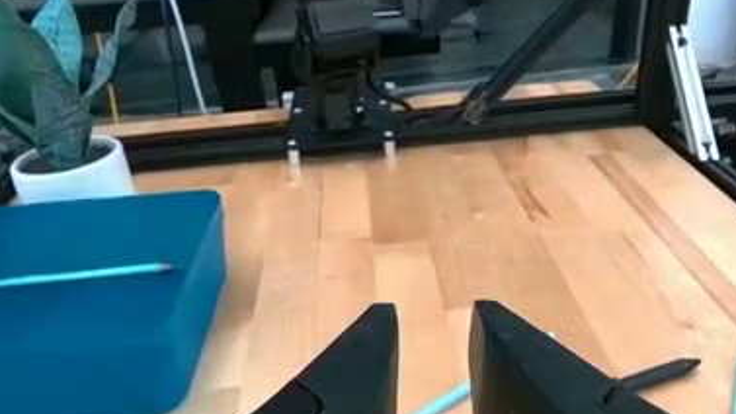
The surface at <438, 286> has a depth from the camera of 485 millimeters.
From the viewpoint of this photo, the surface at <69, 307> is 495 millimeters away.
By my estimate, the surface at <172, 102> is 1081 millimeters from the camera.
The surface at <613, 254> is at a depth of 503 millimeters.
